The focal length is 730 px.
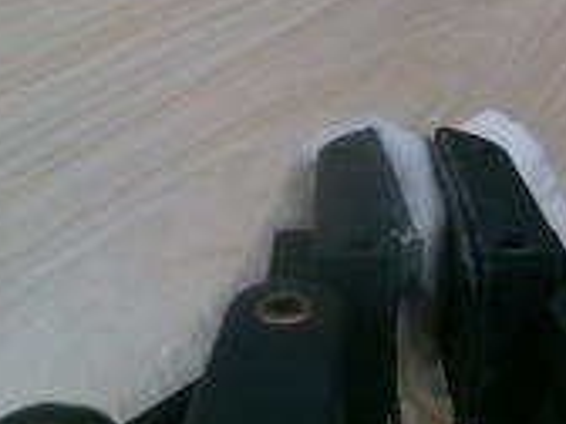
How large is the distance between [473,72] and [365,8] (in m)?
0.053

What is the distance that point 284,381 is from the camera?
0.062 metres

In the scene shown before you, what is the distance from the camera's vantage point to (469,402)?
82mm

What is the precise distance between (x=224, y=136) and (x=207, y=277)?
2.00 inches

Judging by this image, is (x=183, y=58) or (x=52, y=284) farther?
(x=183, y=58)

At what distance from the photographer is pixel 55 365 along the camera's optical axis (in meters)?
0.191

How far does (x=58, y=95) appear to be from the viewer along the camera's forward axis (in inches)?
8.98

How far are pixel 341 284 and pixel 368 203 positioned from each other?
0.041 feet

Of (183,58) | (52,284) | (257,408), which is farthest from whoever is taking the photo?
(183,58)

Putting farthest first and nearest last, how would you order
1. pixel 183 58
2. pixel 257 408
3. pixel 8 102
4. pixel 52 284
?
pixel 183 58 → pixel 8 102 → pixel 52 284 → pixel 257 408

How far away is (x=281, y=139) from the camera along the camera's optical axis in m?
0.250

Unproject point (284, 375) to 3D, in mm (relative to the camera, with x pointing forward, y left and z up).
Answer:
(63, 0, -14)

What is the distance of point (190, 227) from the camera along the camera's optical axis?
22.2 centimetres

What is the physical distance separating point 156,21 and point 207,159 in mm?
58

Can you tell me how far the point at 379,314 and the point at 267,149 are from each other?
17.0 cm

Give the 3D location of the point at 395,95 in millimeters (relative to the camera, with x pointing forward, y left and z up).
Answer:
(279, -44, 45)

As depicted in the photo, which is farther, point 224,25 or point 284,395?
point 224,25

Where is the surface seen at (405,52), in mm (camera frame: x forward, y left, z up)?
(294, -51, 66)

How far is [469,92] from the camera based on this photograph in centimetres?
29.5

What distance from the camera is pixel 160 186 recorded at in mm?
225

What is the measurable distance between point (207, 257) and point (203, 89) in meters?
0.062

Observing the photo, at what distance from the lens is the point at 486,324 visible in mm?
76
